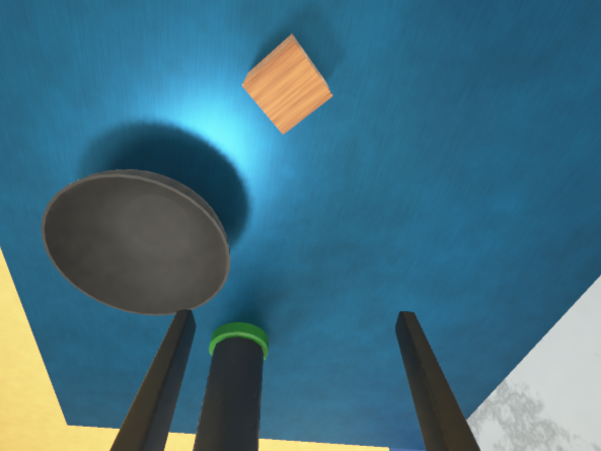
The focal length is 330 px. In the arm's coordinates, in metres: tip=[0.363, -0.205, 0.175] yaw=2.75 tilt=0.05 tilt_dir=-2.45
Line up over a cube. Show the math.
Cube: at (287, 85)
Where the gripper would land: (289, 131)
Gap right in the image ≈ -0.002 m
Gap up in the image ≈ 0.057 m
Image right, in the arm's axes = (cos(yaw), sin(yaw)) = (cos(2.75), sin(2.75)) = (-0.924, 0.382)
Image up, in the arm's axes = (-sin(yaw), cos(yaw)) = (-0.382, -0.924)
Move = gap right * image right + gap up * image up = -0.002 * (-0.924, 0.382) + 0.057 * (-0.382, -0.924) = (-0.020, -0.053) m
Goal = tip + move = (0.363, -0.205) + (-0.020, -0.053) = (0.343, -0.258) m
Distance to move = sqrt((-0.020)^2 + (-0.053)^2) = 0.057 m
Lined up already (within 0.02 m)? 0.057 >= 0.02, so no
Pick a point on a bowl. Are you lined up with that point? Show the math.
Bowl: at (137, 241)
Where the gripper would land: (289, 131)
Gap right in the image ≈ -0.187 m
Gap up in the image ≈ -0.134 m
Image right, in the arm's axes = (cos(yaw), sin(yaw)) = (cos(2.75), sin(2.75)) = (-0.924, 0.382)
Image up, in the arm's axes = (-sin(yaw), cos(yaw)) = (-0.382, -0.924)
Move = gap right * image right + gap up * image up = -0.187 * (-0.924, 0.382) + (-0.134) * (-0.382, -0.924) = (0.224, 0.052) m
Goal = tip + move = (0.363, -0.205) + (0.224, 0.052) = (0.587, -0.153) m
Distance to move = sqrt(0.224^2 + 0.052^2) = 0.230 m
Lined up (within 0.02 m)? 0.230 >= 0.02, so no
